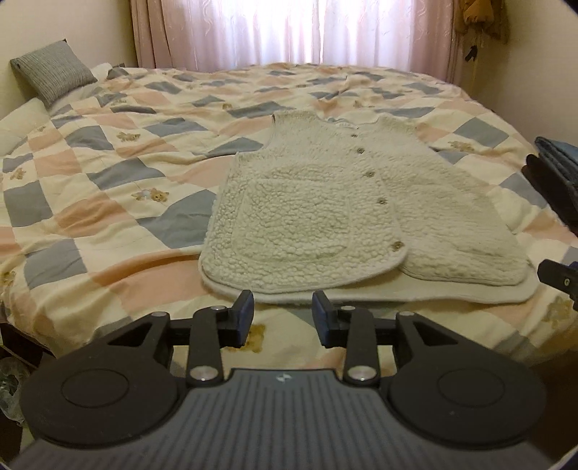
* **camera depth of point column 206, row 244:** 322 millimetres
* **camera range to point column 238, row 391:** 55 millimetres
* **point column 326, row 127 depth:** 599 millimetres
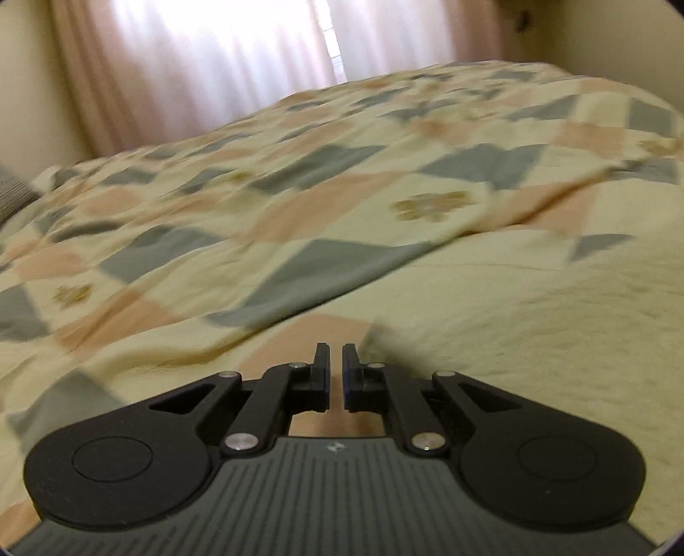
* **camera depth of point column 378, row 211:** 298 millimetres
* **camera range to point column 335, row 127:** 539 millimetres
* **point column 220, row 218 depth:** 399 millimetres
